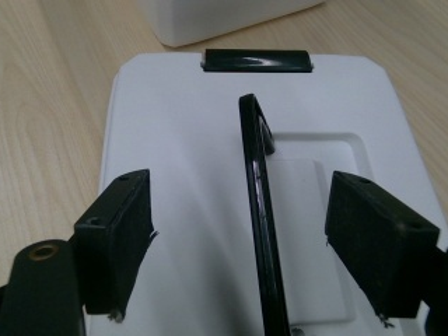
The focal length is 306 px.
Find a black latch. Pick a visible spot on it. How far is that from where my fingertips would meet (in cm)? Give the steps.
Where the fingertips would meet: pixel (233, 185), depth ≈ 11.2 cm
Black latch: pixel (256, 59), depth ≈ 18.8 cm
Forward = object depth − fingertip depth = 18.8 − 11.2 = 7.6 cm
Right of the fingertips ≈ 2.0 cm
Down from the fingertips ≈ -7.3 cm
Straight-line distance = √(forward² + right² + down²) = √(7.6² + 2.0² + (-7.3)²) = 10.7 cm
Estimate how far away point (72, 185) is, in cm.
18.0
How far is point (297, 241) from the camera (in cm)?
14.9
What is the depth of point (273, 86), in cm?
18.5
